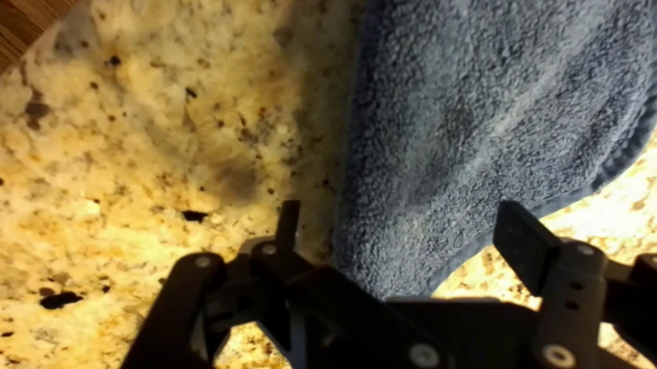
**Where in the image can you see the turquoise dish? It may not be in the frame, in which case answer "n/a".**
n/a

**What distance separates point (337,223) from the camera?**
17.8 centimetres

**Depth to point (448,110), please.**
15.1 centimetres

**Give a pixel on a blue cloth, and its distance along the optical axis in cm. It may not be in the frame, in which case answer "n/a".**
(461,128), 15.7 centimetres

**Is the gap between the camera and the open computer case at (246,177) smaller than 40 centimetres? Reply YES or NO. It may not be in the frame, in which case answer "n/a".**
n/a

